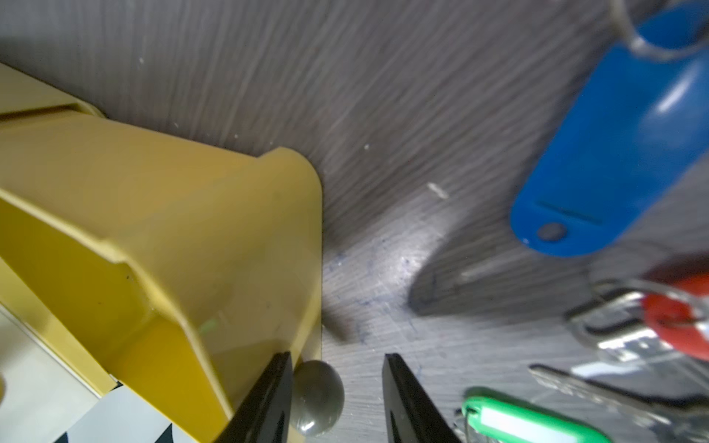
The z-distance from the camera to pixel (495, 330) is 0.087 m.
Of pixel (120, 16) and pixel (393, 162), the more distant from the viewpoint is pixel (120, 16).
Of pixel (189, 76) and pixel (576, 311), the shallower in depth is pixel (576, 311).
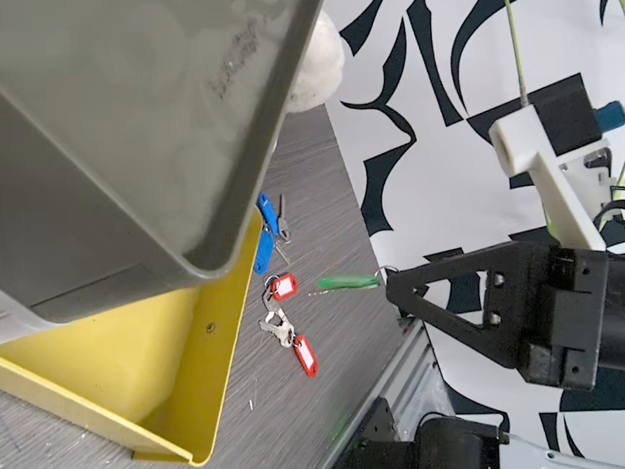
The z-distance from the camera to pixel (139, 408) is 0.318 m.
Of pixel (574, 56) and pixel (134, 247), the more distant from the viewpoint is pixel (574, 56).
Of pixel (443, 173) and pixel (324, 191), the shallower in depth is pixel (324, 191).
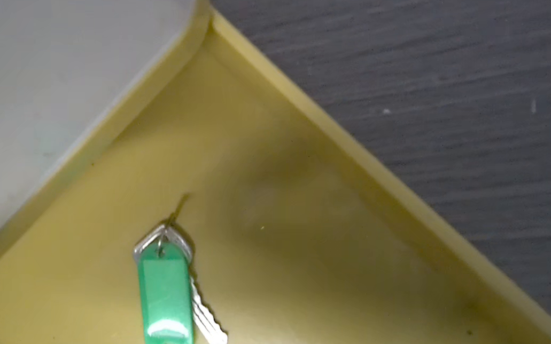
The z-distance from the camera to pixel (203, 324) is 0.145 m.
